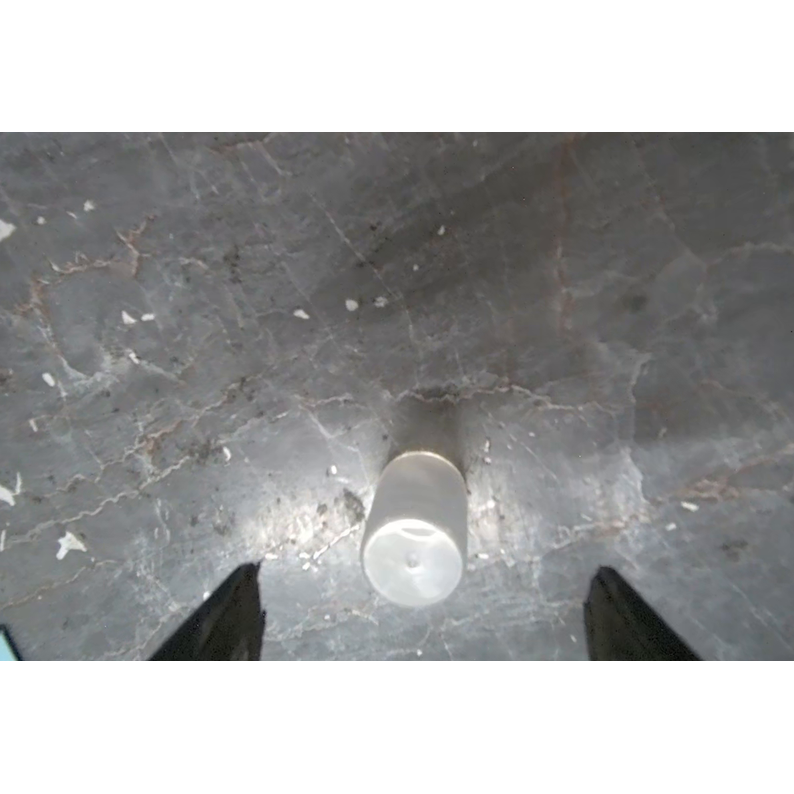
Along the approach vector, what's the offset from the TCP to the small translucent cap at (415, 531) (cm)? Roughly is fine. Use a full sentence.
Only counting the approach direction, the small translucent cap at (415, 531) is forward of the fingertip plane by 1 centimetre.
